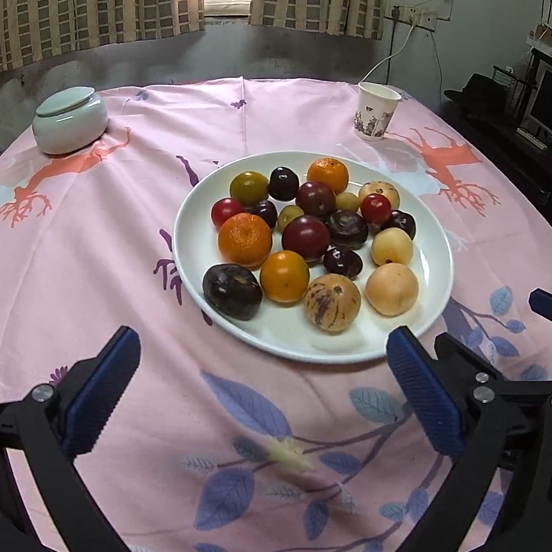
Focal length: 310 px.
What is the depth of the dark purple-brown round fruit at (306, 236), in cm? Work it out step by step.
True size ≈ 3.9 cm
Edges: (286, 226), (327, 248)
Apparent size = √((327 − 286)² + (248 − 226)²) = 47 px
Distance = focal length × true size / apparent size = 310 × 3.9 / 47 = 25.7 cm
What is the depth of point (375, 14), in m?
0.81
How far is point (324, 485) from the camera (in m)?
0.14
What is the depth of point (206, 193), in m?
0.31
